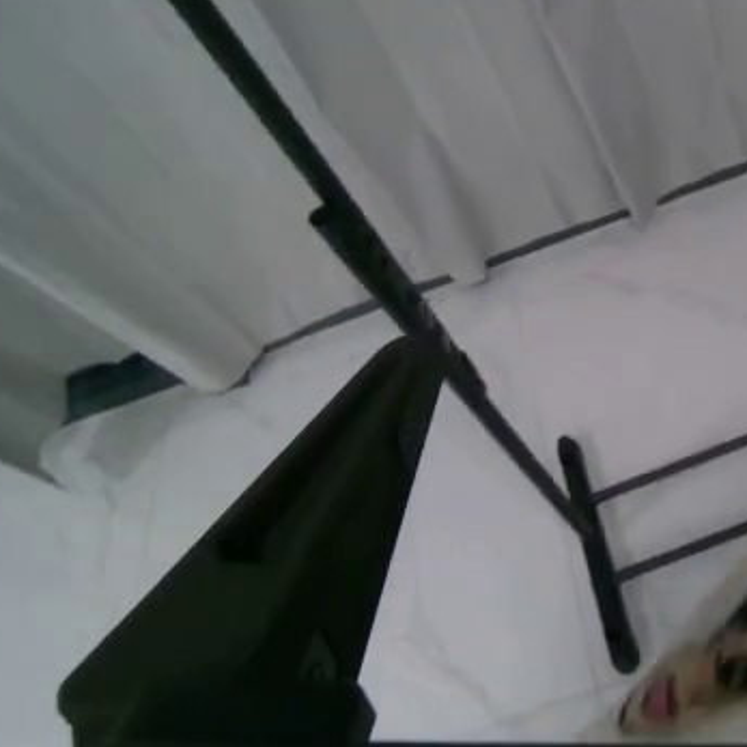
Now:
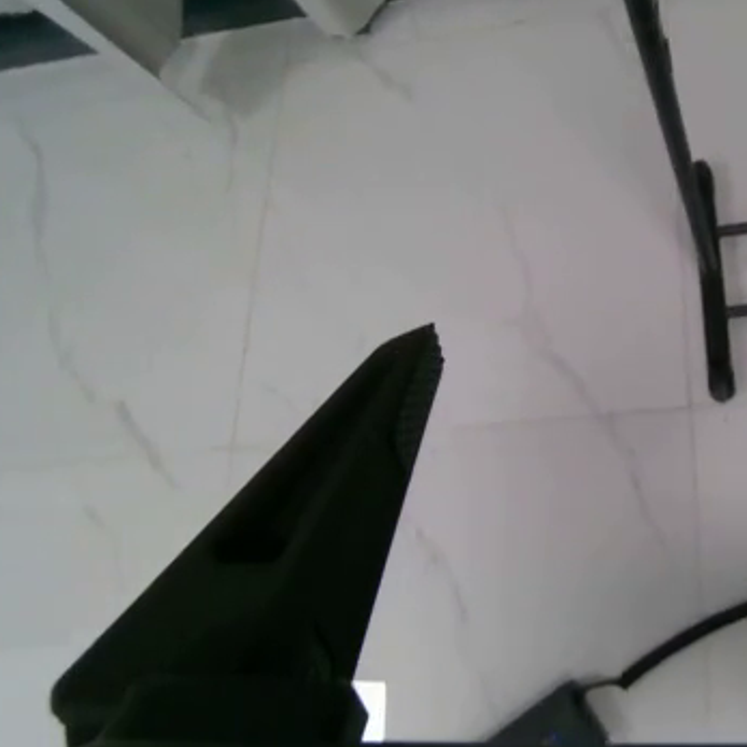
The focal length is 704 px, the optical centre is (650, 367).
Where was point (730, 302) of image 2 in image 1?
[619, 566]
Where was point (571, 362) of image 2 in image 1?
[468, 668]
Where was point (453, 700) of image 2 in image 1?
out of view
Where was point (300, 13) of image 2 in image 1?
[179, 381]
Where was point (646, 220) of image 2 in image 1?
[524, 502]
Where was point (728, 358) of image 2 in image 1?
[626, 625]
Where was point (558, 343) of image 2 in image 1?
[452, 650]
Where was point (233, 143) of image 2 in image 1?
[110, 514]
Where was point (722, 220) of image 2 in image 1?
[595, 487]
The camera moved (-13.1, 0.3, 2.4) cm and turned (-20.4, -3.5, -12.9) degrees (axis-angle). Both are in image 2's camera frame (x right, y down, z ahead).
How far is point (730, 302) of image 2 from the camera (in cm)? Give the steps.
Match in image 1: (619, 566)
Lens distortion: small
Corrected for the turn = (619, 566) rotated by (20.4, 3.5, 12.9) degrees = (648, 305)
Parallax in x = 648 - 730 = -82 px
Pixels from centre = 648 - 650 = -2 px
Depth = (focal length * move right - pixels from centre * move ahead) / parallax = (704 * (-13.1) - (-2) * 2.4) / (-82) = (-9222.4 - (-4.8)) / (-82) = -9217.6 / (-82) = 112.4 cm
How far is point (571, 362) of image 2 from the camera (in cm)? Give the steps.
Match in image 1: (468, 668)
Lens distortion: small
Corrected for the turn = (468, 668) rotated by (20.4, 3.5, 12.9) degrees = (494, 362)
Parallax in x = 494 - 571 = -77 px
Pixels from centre = 494 - 650 = -156 px
Depth = (focal length * move right - pixels from centre * move ahead) / parallax = (704 * (-13.1) - (-156) * 2.4) / (-77) = (-9222.4 - (-374.4)) / (-77) = -8848 / (-77) = 114.9 cm
